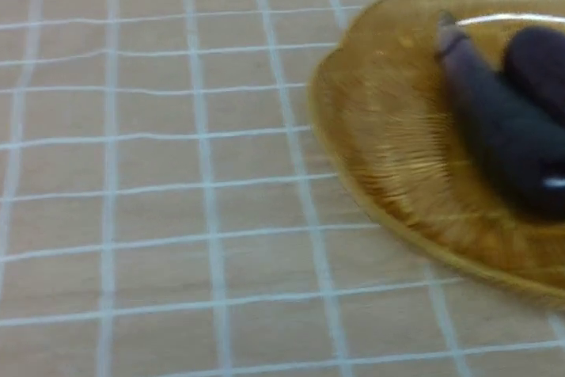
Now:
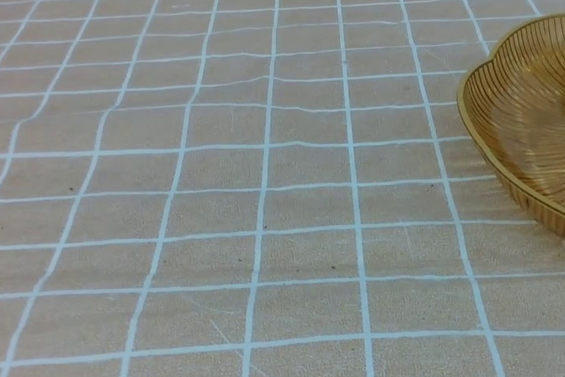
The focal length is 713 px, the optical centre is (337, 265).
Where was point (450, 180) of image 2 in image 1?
[306, 178]
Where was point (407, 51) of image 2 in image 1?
[261, 17]
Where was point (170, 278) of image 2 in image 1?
[13, 307]
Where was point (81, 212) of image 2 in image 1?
out of view
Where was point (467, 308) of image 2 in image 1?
[323, 327]
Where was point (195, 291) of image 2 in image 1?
[42, 324]
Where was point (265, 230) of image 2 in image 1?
[114, 243]
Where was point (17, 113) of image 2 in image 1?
out of view
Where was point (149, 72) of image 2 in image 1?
out of view
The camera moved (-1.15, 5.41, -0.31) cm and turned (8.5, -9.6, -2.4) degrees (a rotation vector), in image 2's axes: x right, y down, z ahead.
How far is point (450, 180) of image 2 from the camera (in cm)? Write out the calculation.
In image 1: (306, 178)
Lens distortion: small
Without the rotation = (306, 178) rotated by (-8.5, 9.6, 2.4) degrees = (427, 285)
Parallax in y = 285 − 180 = 105 px
Pixels from centre = 285 − 265 = 20 px
Depth = (focal length × move down − pixels from centre × move ahead) ÷ parallax = (713 × 5.41 − 20 × (-0.31)) ÷ 105 = (3857.33 − (-6.2)) ÷ 105 = 3863.53 ÷ 105 = 36.8 cm
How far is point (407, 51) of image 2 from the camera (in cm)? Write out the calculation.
In image 1: (261, 17)
Lens distortion: small
Without the rotation = (261, 17) rotated by (-8.5, 9.6, 2.4) degrees = (389, 131)
Parallax in y = 131 − 51 = 80 px
Pixels from centre = 131 − 265 = -134 px
Depth = (focal length × move down − pixels from centre × move ahead) ÷ parallax = (713 × 5.41 − (-134) × (-0.31)) ÷ 80 = (3857.33 − 41.54) ÷ 80 = 3815.79 ÷ 80 = 47.7 cm
